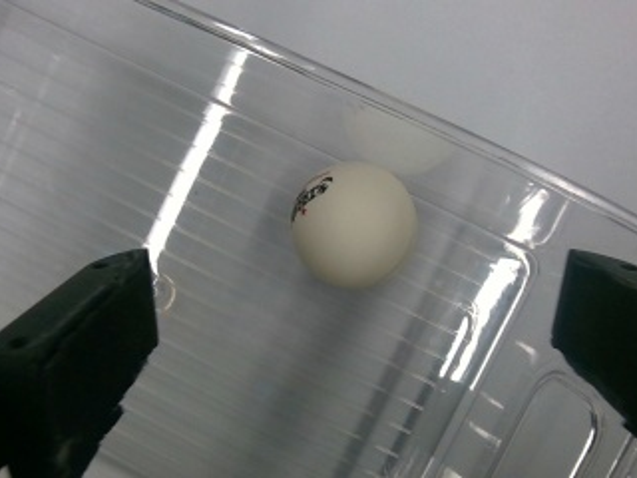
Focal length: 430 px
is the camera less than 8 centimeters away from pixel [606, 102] No
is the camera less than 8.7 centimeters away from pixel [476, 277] No
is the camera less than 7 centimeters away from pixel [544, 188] No
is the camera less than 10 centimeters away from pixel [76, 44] No
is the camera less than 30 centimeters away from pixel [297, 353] Yes
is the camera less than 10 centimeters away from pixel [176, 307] No
